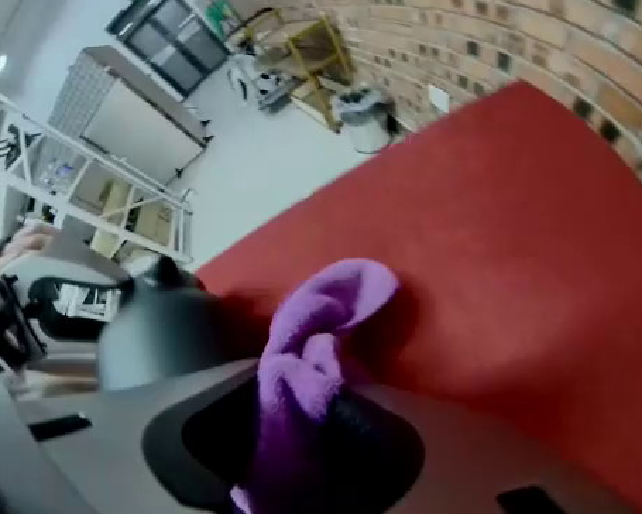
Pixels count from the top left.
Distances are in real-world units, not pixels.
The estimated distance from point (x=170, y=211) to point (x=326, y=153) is 1.4 m.
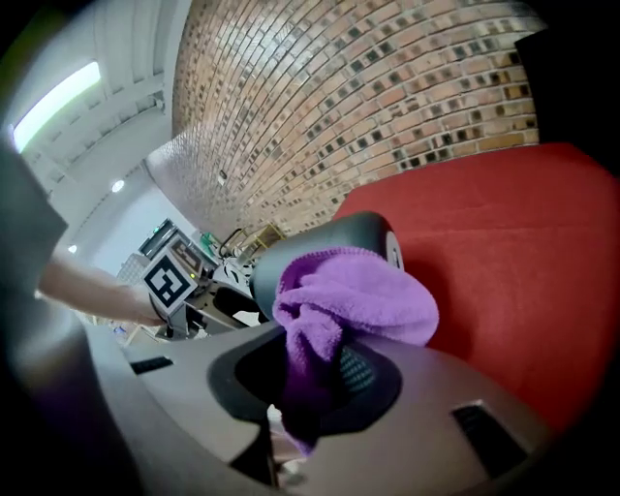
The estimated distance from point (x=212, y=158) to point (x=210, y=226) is 2.7 m.
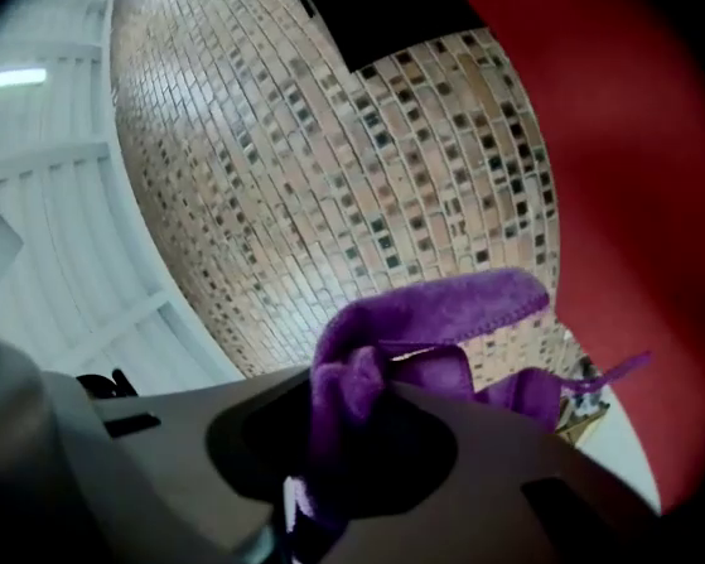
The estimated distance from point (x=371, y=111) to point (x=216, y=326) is 1.4 m.
